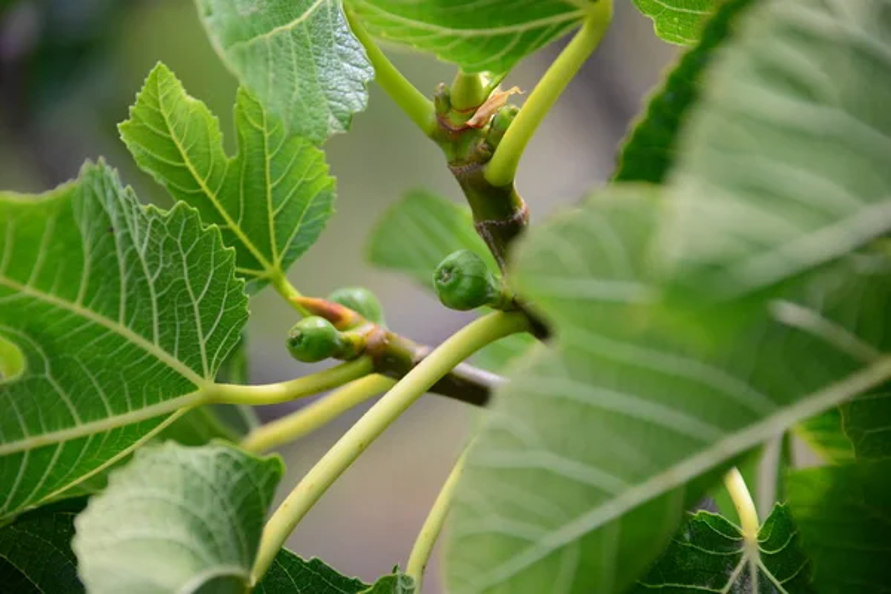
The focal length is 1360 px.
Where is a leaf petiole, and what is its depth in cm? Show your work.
Location: (377, 425)
Edge pixels: (253, 570), (517, 312)
Size in the image = √((517 - 253)² + (570 - 312)²) = 369 px
Physical size ≈ 7.8 cm
Distance = focal length · physical size / size in the image = 1360 · 7.8 / 369 = 28.7 cm
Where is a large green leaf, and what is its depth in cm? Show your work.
Location: (236, 186)
Edge pixels: (138, 97), (314, 239)
Size in the image = √((314 - 138)² + (239 - 97)²) = 226 px
Physical size ≈ 5.7 cm
Distance = focal length · physical size / size in the image = 1360 · 5.7 / 226 = 34.3 cm
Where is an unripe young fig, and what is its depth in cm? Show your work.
Location: (465, 281)
Edge pixels: (437, 266), (496, 299)
Size in the image = √((496 - 437)² + (299 - 266)²) = 68 px
Physical size ≈ 1.5 cm
Distance = focal length · physical size / size in the image = 1360 · 1.5 / 68 = 30.0 cm
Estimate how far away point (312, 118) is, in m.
0.28
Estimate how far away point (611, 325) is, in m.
0.22
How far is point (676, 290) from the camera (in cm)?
19.3
